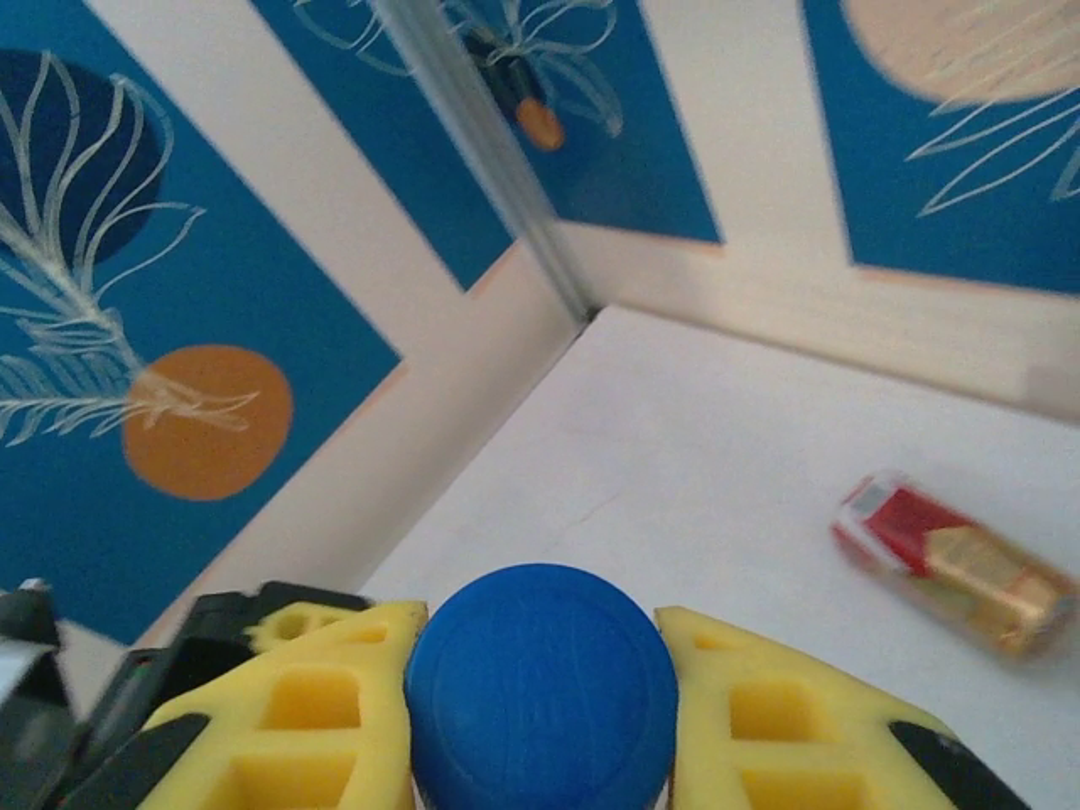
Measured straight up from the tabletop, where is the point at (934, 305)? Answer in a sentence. It's 9.7 centimetres up.
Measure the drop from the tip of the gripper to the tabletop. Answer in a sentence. I'd estimate 44.3 centimetres.
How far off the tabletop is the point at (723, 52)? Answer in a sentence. It's 31.6 centimetres up.
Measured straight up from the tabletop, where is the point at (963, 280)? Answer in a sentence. It's 12.9 centimetres up.
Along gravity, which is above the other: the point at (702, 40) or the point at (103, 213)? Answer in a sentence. It's the point at (103, 213).
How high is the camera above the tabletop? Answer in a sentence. The camera is at 52.5 centimetres.
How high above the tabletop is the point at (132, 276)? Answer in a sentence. Its height is 38.2 centimetres.
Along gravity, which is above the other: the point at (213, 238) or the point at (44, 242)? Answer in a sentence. It's the point at (44, 242).
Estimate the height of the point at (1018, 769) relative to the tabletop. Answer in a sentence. Its height is 0.0 centimetres.
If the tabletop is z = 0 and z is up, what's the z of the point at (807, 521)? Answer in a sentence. Its height is 0.0 centimetres.
